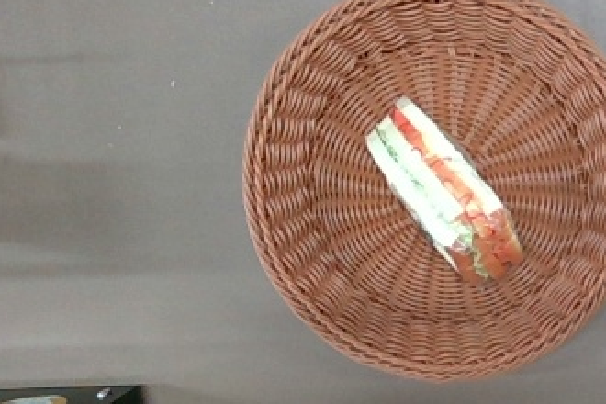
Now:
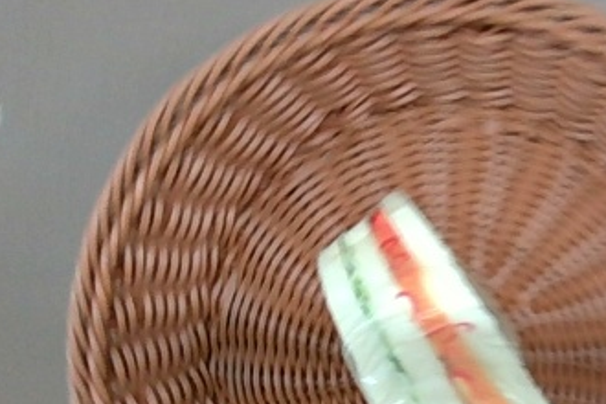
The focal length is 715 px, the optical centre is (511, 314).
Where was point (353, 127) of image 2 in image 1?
[373, 63]
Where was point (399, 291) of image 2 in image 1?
[412, 147]
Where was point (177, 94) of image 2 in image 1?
[282, 59]
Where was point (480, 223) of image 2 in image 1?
[453, 108]
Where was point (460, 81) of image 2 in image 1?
[429, 29]
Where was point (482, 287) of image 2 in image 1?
[459, 145]
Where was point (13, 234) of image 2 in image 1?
[190, 151]
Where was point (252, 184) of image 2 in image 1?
[322, 104]
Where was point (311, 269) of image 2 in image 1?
[362, 147]
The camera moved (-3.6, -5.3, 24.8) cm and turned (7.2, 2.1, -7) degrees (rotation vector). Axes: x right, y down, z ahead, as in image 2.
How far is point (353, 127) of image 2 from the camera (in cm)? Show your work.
In image 1: (373, 63)
Lens distortion: small
With the camera's turn undone = (373, 63) rotated by (-7.2, -2.1, 7) degrees = (377, 143)
Parallax in x = 377 - 353 = 24 px
Pixels from centre = 377 - 511 = -134 px
Depth = (focal length · move right - pixels from centre · move ahead) / parallax = (715 · (-3.6) - (-134) · 24.8) / 24 = (-2574 - (-3323.2)) / 24 = 749.2 / 24 = 31.2 cm
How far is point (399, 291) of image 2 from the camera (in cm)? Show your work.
In image 1: (412, 147)
Lens distortion: small
With the camera's turn undone = (412, 147) rotated by (-7.2, -2.1, 7) degrees = (403, 227)
Parallax in y = 227 - 291 = -64 px
Pixels from centre = 227 - 314 = -87 px
Depth = (focal length · move down - pixels from centre · move ahead) / parallax = (715 · (-5.3) - (-87) · 24.8) / (-64) = (-3789.5 - (-2157.6)) / (-64) = -1631.9 / (-64) = 25.5 cm
